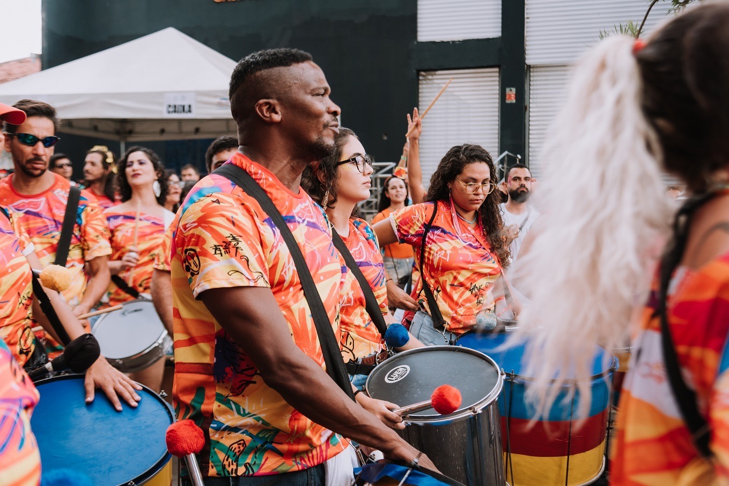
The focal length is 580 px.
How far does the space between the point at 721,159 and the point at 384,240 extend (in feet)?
10.5

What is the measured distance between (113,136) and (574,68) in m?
10.9

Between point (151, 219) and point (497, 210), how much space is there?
109 inches

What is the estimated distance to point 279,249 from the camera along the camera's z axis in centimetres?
153

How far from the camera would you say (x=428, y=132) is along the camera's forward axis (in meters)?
11.6

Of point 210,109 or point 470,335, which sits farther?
point 210,109

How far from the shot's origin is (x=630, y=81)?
82 centimetres

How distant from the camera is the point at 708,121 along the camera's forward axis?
2.51 feet

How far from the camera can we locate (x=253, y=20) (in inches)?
469

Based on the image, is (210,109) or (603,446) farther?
(210,109)

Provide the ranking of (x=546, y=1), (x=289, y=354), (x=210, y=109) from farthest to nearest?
1. (x=546, y=1)
2. (x=210, y=109)
3. (x=289, y=354)

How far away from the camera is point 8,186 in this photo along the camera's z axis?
11.2 feet

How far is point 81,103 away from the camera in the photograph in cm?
696

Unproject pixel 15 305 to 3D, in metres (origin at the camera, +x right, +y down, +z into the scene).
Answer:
(-1.30, 0.23, 2.17)

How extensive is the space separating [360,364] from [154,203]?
307 cm

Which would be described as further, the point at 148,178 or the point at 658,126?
the point at 148,178

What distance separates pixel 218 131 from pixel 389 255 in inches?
198

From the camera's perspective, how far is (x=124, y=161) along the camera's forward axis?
199 inches

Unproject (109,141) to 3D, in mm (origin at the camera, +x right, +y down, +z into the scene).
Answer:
(-5575, -2225, 12672)

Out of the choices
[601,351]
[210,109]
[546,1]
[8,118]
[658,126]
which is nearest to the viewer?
[658,126]

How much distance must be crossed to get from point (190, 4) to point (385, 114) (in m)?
4.88

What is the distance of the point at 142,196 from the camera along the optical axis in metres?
4.89

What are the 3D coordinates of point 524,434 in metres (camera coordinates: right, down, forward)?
(0.83, 1.00, 3.02)
